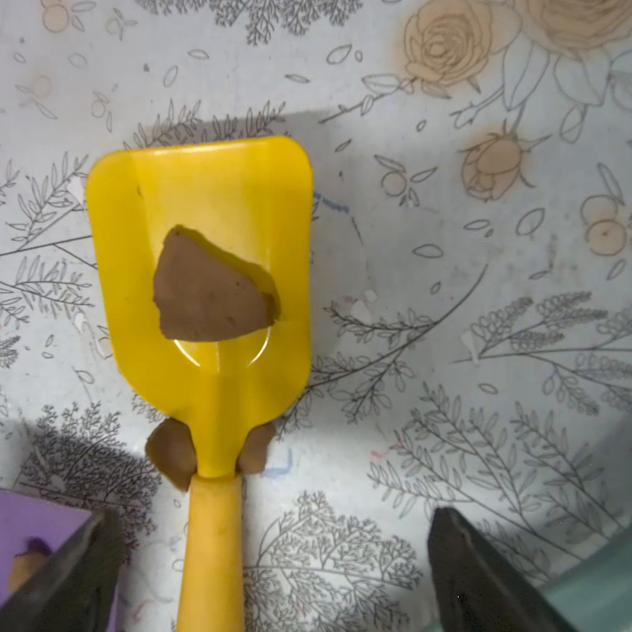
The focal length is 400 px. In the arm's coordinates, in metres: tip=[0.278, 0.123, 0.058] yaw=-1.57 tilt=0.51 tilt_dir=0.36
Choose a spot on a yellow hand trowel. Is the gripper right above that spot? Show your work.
Yellow hand trowel: at (234, 191)
Spot straight below the gripper: (303, 457)
Gap right in the picture ≈ -0.020 m
Gap up in the picture ≈ 0.082 m
Picture right, in the arm's axes = (cos(yaw), sin(yaw)) = (cos(-1.57), sin(-1.57)) = (0.001, -1.000)
Picture up, in the arm's axes = (-sin(yaw), cos(yaw)) = (1.000, 0.001)
Move = gap right × picture right + gap up × picture up = -0.020 × (0.001, -1.000) + 0.082 × (1.000, 0.001) = (0.082, 0.020) m
Target = tip + move = (0.278, 0.123) + (0.082, 0.020) = (0.360, 0.143) m
Length of the move = √(0.082² + 0.020²) = 0.084 m
Lined up (within 0.02 m)? 0.084 ≥ 0.02, so no
